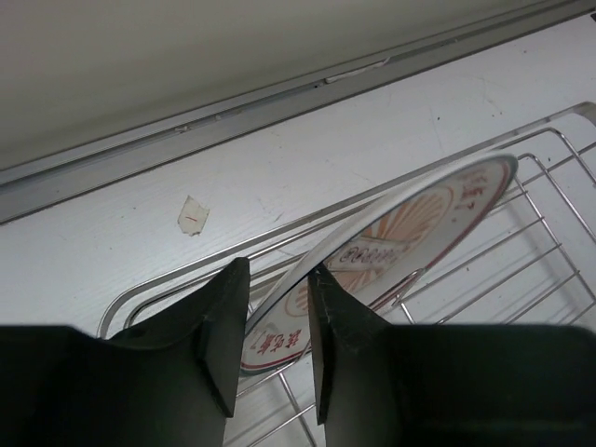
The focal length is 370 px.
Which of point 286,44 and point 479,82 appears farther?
point 479,82

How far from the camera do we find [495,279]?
1.130ft

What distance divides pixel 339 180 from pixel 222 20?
0.529ft

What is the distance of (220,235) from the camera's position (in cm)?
28.9

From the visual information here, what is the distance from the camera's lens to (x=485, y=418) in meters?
0.029

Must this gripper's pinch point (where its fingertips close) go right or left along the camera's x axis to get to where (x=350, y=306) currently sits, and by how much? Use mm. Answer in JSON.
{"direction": "right", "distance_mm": 21}

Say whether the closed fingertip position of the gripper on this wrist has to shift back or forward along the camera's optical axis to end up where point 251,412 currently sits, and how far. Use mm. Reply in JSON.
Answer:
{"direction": "forward", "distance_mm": 102}

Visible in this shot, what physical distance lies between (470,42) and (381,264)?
424 mm

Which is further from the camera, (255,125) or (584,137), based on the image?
(584,137)

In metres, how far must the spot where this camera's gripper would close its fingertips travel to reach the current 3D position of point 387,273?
0.080

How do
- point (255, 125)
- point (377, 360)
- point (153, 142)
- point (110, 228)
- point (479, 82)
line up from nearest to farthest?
point (377, 360) → point (110, 228) → point (153, 142) → point (255, 125) → point (479, 82)

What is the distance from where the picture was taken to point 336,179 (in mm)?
337

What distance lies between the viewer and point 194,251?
0.916 ft

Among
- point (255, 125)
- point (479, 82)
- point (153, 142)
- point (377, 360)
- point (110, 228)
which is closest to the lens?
point (377, 360)

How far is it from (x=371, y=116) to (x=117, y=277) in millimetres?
280

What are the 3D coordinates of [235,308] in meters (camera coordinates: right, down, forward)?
(-0.016, 0.024, 0.108)

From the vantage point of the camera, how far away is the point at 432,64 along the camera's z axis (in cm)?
43.2

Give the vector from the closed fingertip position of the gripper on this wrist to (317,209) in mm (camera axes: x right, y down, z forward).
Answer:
(28, -32, 170)

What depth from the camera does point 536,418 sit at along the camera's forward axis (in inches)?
1.14

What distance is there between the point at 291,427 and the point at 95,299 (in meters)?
0.163

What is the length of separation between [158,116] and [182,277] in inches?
5.99

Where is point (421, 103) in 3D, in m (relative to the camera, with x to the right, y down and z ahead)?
(0.144, -0.136, 0.403)

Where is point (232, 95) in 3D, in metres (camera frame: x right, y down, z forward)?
(-0.057, -0.128, 0.356)

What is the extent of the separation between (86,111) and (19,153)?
2.32 inches

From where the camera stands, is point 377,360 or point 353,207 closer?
point 377,360

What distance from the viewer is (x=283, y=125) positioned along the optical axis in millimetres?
344

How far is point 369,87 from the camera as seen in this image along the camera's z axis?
1.292 ft
